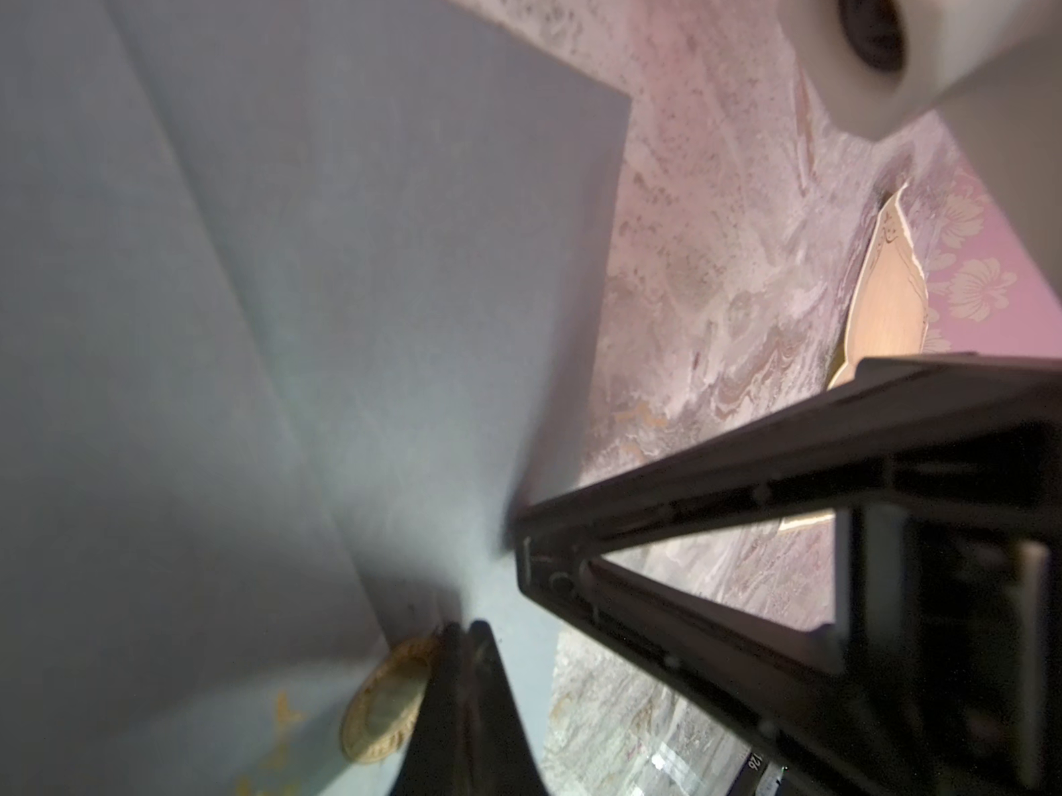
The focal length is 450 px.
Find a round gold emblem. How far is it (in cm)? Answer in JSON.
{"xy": [382, 709], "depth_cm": 8.9}
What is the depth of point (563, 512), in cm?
9.0
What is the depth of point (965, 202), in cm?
38.2
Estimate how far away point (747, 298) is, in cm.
15.5
